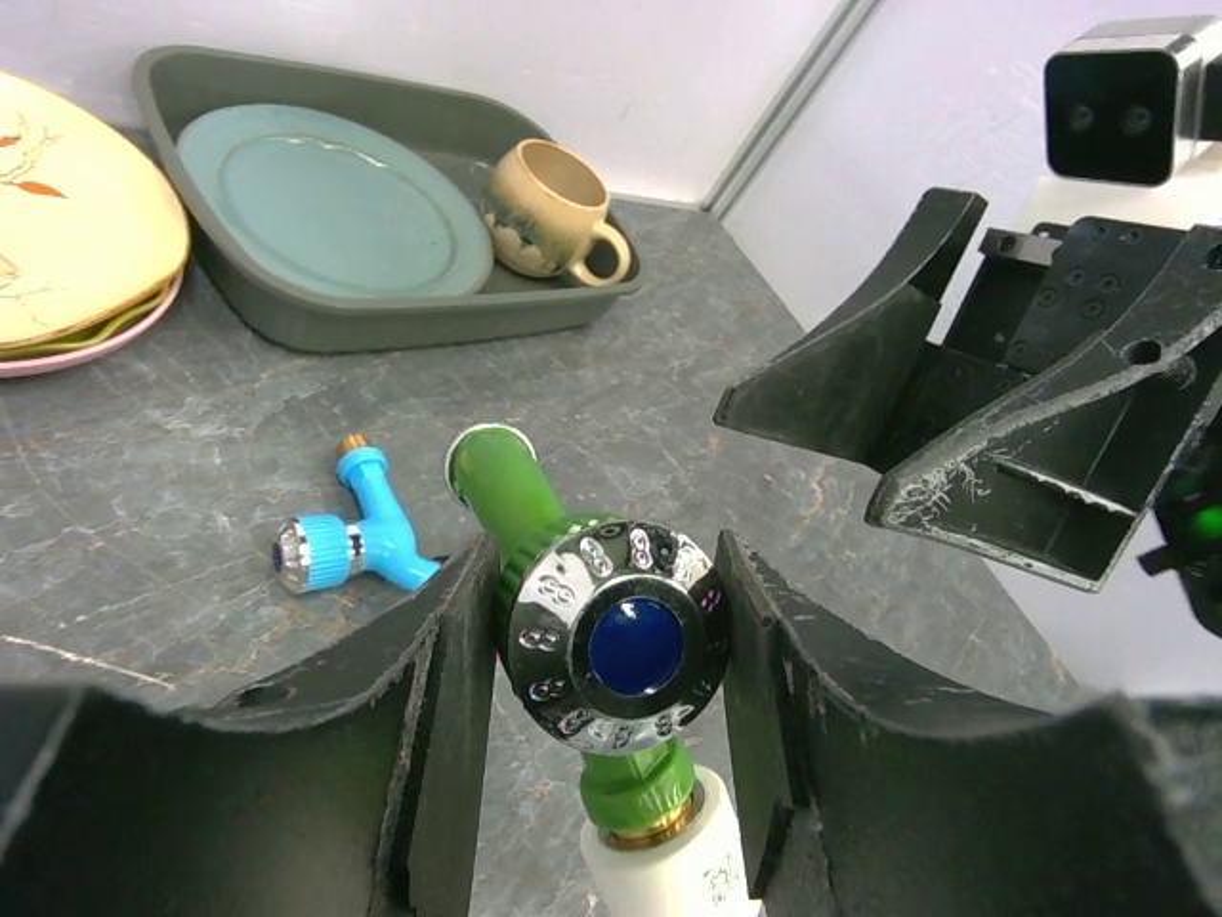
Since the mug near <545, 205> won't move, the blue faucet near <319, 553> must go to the right in the image to meet it.
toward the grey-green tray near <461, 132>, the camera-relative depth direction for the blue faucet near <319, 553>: farther
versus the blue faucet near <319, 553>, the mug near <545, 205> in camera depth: farther
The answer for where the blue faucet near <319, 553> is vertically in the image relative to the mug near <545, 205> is down.
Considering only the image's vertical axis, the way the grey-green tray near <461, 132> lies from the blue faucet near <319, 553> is up.
